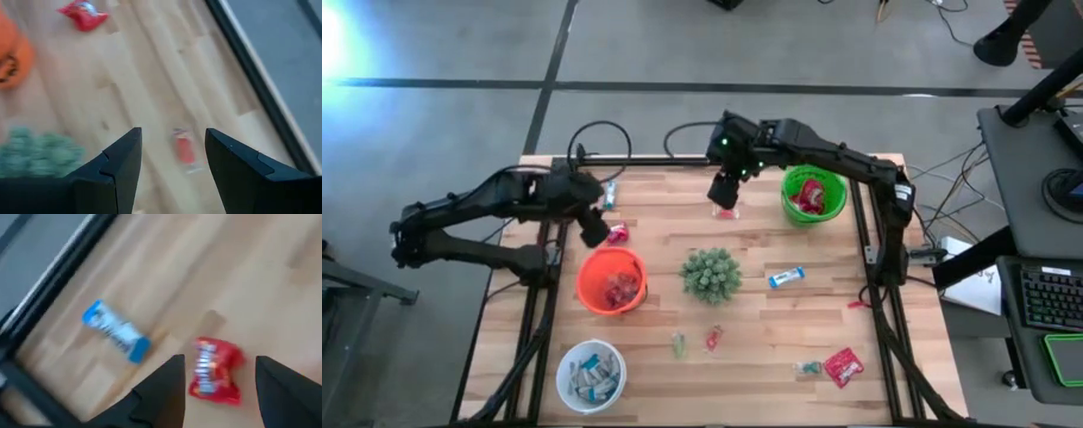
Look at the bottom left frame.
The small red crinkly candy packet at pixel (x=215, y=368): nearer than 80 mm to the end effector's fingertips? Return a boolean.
False
